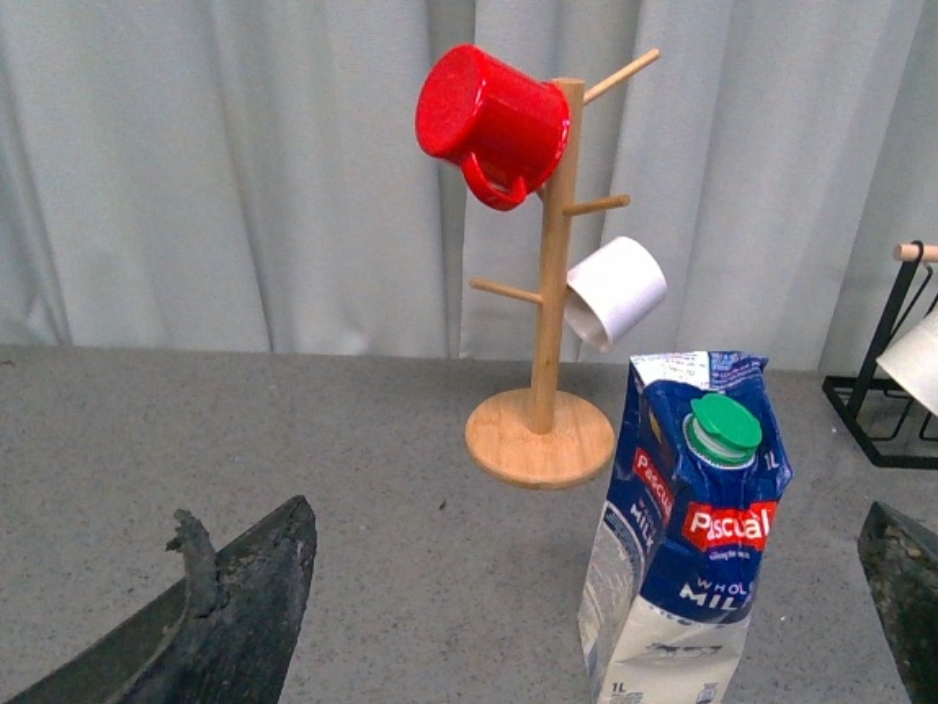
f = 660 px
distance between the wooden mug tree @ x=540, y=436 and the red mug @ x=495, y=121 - 27 centimeters.
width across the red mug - 9 centimeters.
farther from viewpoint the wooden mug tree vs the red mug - The wooden mug tree.
